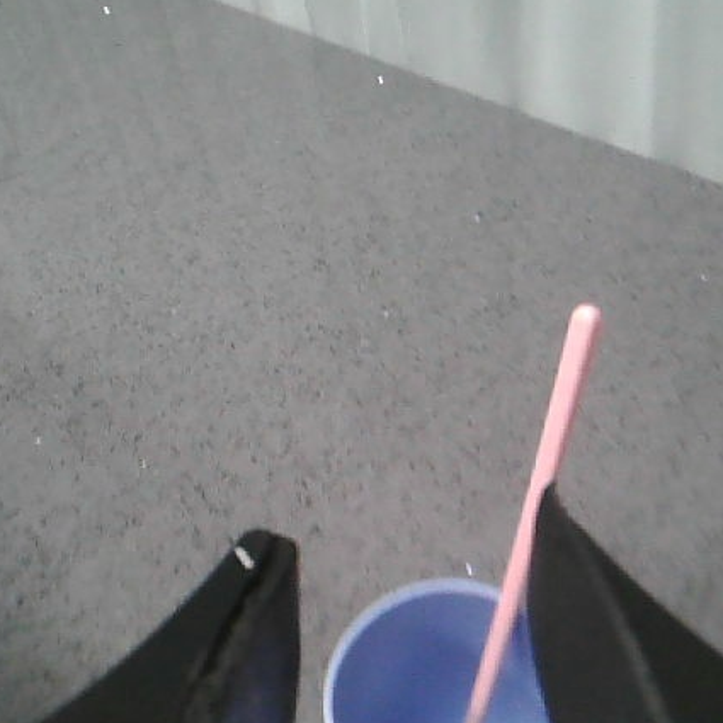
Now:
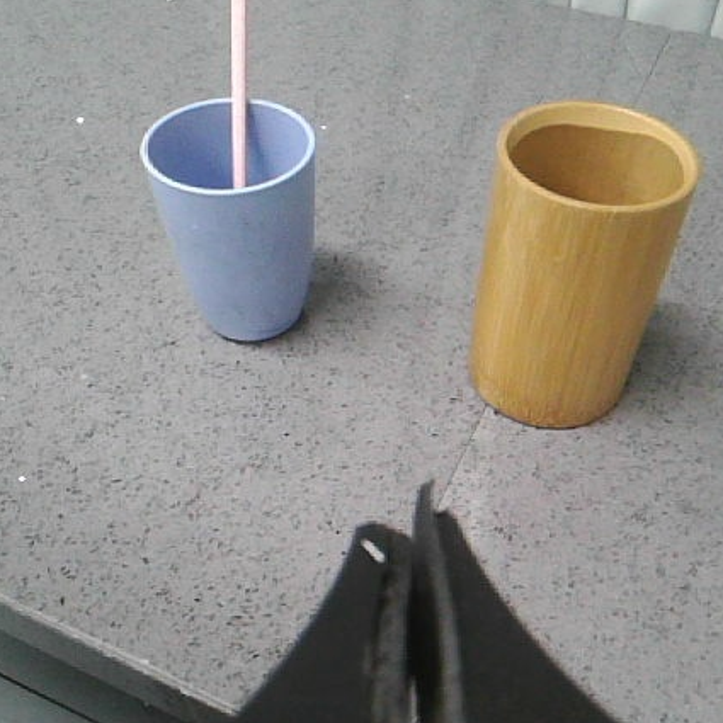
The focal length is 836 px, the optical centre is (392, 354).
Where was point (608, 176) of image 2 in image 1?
out of view
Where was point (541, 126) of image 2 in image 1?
out of view
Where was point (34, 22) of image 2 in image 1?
[324, 238]
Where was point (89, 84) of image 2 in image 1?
[358, 341]
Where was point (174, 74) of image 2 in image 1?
[455, 340]
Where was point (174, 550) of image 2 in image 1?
out of view
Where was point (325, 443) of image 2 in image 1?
out of view
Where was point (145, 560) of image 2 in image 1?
out of view
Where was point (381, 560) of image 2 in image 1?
on the gripper
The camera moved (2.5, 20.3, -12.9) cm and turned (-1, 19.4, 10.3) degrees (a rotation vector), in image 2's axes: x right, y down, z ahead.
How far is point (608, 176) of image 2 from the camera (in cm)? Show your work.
In image 1: out of view, so can't triangulate
Depth: about 38.3 cm
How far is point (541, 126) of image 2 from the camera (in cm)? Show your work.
In image 1: out of view, so can't triangulate
Depth: about 36.6 cm
